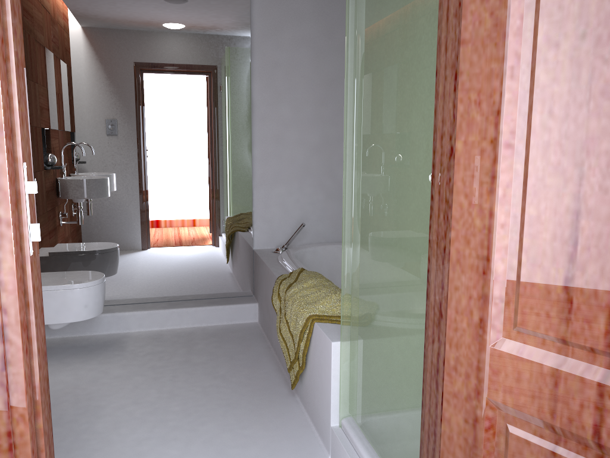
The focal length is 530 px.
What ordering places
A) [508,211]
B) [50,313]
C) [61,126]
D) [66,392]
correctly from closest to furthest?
1. [508,211]
2. [66,392]
3. [50,313]
4. [61,126]

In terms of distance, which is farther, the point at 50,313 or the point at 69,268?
the point at 69,268

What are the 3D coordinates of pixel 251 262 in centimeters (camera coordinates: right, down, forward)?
(-36, 22, 358)

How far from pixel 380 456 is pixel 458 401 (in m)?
0.83

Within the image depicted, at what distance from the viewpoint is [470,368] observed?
0.90m

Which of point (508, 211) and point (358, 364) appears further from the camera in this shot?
point (358, 364)

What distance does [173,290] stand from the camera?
3.48 meters

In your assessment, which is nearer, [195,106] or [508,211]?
[508,211]

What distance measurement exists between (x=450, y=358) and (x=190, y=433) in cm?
153

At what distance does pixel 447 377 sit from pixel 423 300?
0.40m

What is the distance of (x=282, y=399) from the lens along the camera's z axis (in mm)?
2426

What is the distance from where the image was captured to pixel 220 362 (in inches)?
112

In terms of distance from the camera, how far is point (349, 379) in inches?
75.1

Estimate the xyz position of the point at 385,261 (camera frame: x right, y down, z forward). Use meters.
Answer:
(0.24, 0.10, 1.56)

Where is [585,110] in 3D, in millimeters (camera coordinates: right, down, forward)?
(383, -162, 722)

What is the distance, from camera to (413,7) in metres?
1.33

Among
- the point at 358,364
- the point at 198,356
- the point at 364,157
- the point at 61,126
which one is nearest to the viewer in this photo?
the point at 364,157

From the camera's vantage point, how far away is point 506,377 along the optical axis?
2.78 feet

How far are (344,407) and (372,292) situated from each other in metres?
0.52

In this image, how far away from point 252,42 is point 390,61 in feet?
6.96

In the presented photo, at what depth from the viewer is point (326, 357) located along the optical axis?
6.47 ft

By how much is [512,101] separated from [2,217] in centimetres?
76

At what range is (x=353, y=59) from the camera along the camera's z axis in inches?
68.6
